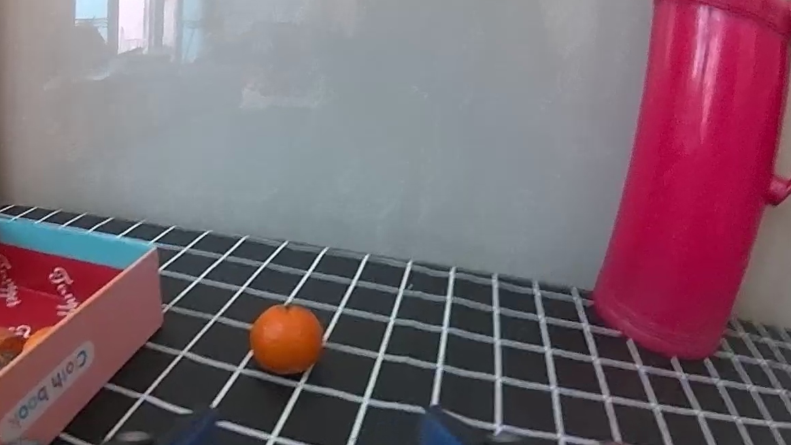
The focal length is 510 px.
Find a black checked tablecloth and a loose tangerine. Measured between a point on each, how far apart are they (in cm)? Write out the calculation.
Black checked tablecloth: at (469, 377), depth ≈ 31.3 cm
Loose tangerine: at (287, 339), depth ≈ 28.7 cm
Difference across the image ≈ 11.7 cm
Depth difference = 31.3 - 28.7 = 2.6 cm
Straight-line distance = sqrt(difference across the image^2 + depth difference^2) = sqrt(11.7^2 + 2.6^2) = 12.0 cm
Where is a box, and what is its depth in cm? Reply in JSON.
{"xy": [81, 350], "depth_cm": 24.6}
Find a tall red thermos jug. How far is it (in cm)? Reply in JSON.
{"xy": [700, 139], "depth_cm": 28.5}
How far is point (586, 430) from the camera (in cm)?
26.9
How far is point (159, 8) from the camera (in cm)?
44.4
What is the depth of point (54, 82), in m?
0.506
